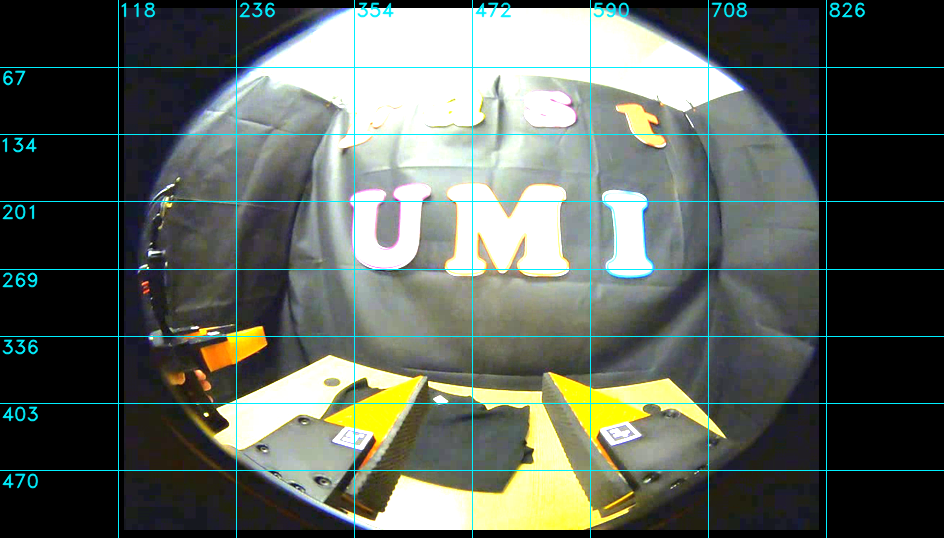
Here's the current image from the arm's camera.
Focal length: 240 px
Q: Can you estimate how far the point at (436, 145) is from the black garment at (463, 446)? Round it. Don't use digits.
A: Ninety centimetres.
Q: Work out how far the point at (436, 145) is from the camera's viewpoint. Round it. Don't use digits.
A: Seventy centimetres.
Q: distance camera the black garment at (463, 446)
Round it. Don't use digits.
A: Twenty-nine centimetres.
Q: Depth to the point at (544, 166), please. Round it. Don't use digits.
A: Sixty-five centimetres.
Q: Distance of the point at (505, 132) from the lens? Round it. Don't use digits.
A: Sixty-eight centimetres.
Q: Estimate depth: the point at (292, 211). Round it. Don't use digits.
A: Seventy-two centimetres.
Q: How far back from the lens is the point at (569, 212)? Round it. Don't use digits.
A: Sixty-three centimetres.
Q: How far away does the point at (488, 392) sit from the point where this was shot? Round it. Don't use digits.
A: Fifty-two centimetres.
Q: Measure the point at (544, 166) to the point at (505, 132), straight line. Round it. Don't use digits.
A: Twenty centimetres.
